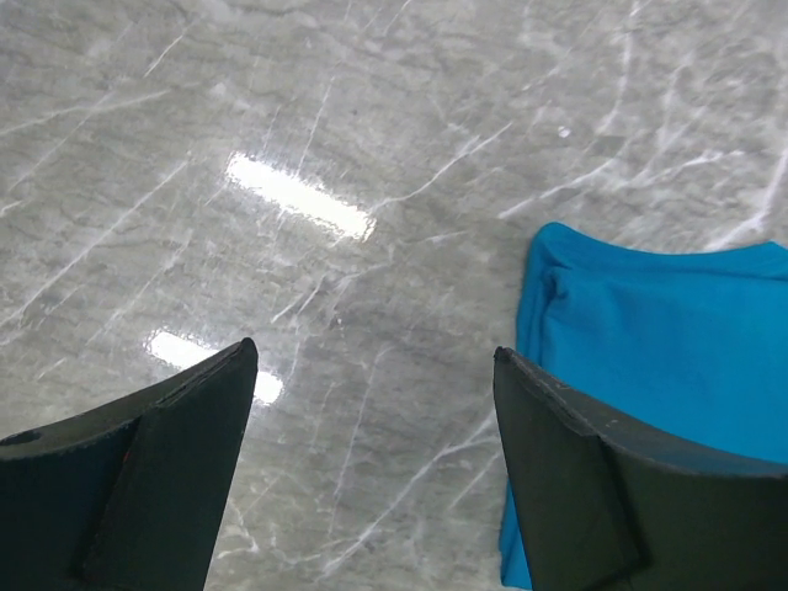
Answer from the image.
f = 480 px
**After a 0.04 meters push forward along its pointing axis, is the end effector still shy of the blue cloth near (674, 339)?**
Yes.

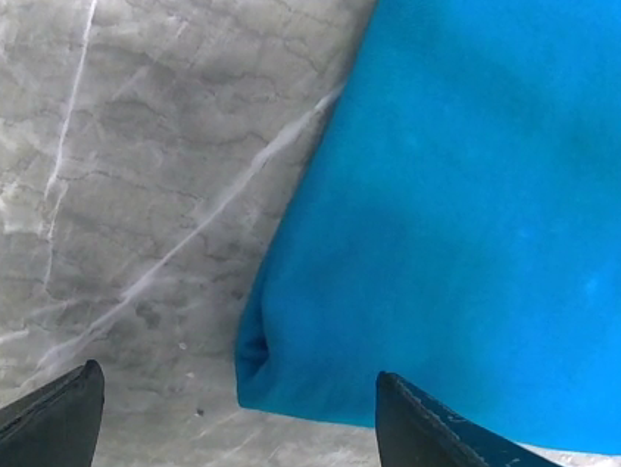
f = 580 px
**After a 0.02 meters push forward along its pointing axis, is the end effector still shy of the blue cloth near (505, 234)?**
Yes.

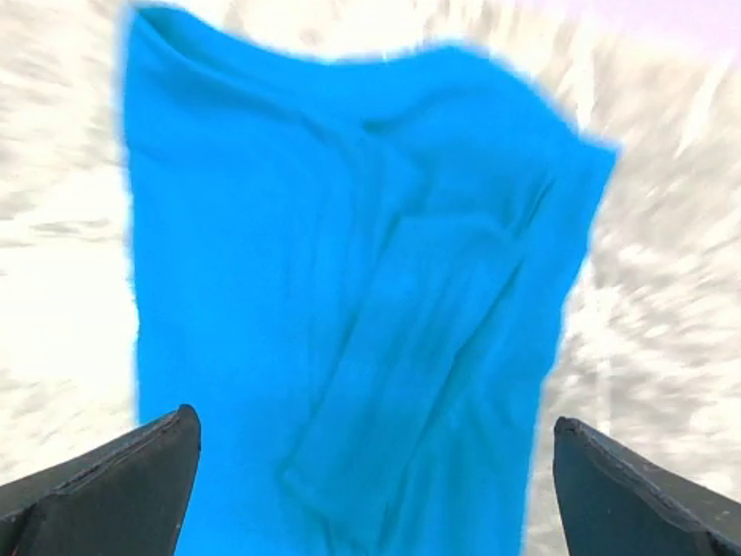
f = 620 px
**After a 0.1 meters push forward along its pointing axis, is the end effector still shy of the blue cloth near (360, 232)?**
Yes.

